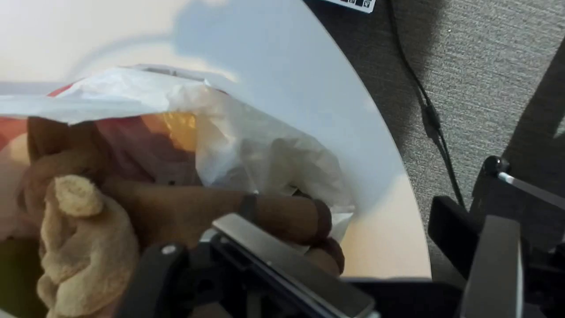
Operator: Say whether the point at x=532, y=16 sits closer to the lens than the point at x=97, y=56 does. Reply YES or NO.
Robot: NO.
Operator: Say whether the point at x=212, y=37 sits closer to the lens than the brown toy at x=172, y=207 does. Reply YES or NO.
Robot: NO.
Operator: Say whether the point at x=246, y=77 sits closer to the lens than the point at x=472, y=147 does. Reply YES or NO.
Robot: YES.
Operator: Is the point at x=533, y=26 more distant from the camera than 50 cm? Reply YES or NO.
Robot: YES.
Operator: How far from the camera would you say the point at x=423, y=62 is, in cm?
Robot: 97.1 cm.
